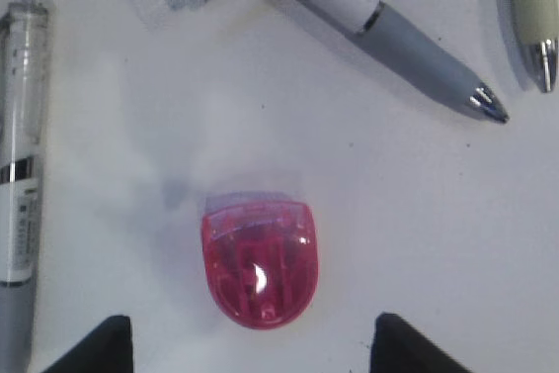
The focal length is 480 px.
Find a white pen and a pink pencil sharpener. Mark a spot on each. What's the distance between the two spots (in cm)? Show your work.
White pen: pixel (17, 198), depth ≈ 15.1 cm
Pink pencil sharpener: pixel (260, 259), depth ≈ 15.3 cm
Offset across the image ≈ 7.8 cm
Depth offset = 15.3 − 15.1 = 0.2 cm
Total distance = √(offset across the image² + depth offset²) = √(7.8² + 0.2²) = 7.8 cm
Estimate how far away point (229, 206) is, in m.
0.165
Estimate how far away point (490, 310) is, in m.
0.181
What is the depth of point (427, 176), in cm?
16.6
